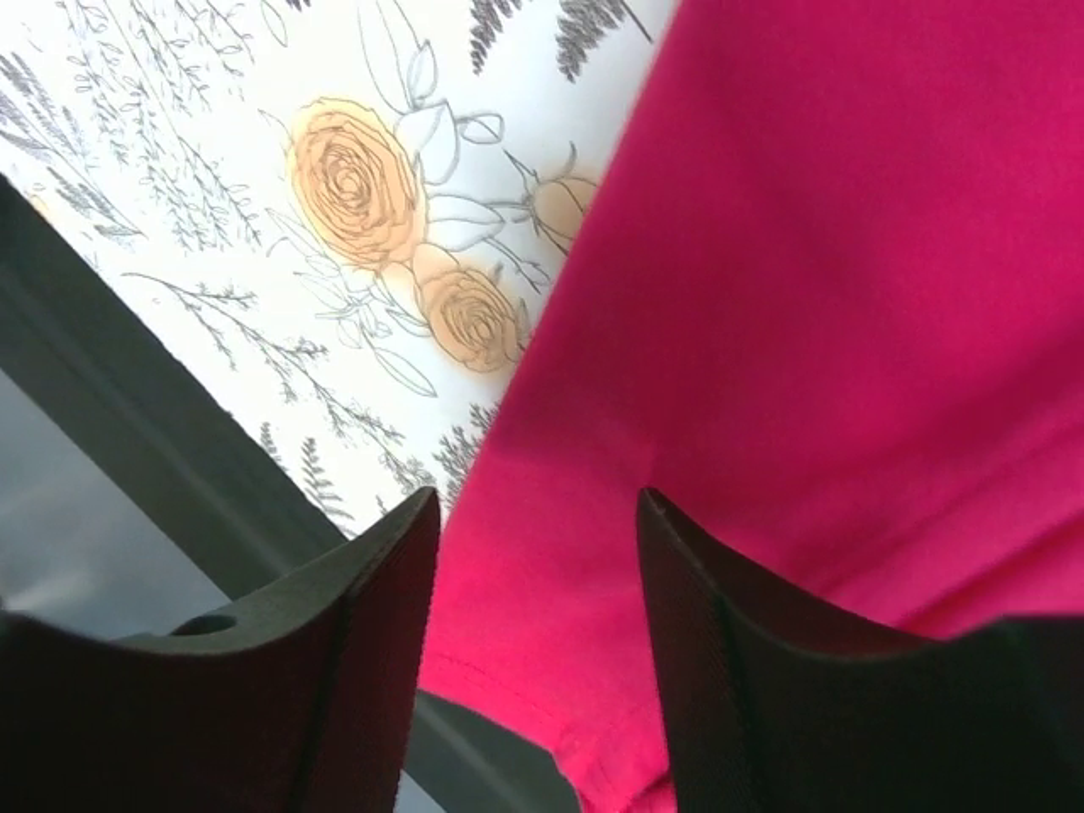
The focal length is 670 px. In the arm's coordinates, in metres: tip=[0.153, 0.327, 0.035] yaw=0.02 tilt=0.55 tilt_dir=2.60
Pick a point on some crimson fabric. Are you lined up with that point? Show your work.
Crimson fabric: at (810, 329)
Where the gripper would land: (564, 464)
Gap right in the image ≈ 0.047 m
Gap up in the image ≈ 0.046 m
Image right, in the arm's axes = (cos(yaw), sin(yaw)) = (cos(0.02), sin(0.02)) = (1.000, 0.020)
Image up, in the arm's axes = (-sin(yaw), cos(yaw)) = (-0.020, 1.000)
Move = gap right × image right + gap up × image up = 0.047 × (1.000, 0.020) + 0.046 × (-0.020, 1.000) = (0.046, 0.047) m
Target = tip + move = (0.153, 0.327) + (0.046, 0.047) = (0.199, 0.374) m
Length of the move = √(0.046² + 0.047²) = 0.066 m
Lined up (within 0.02 m)? 0.066 ≥ 0.02, so no
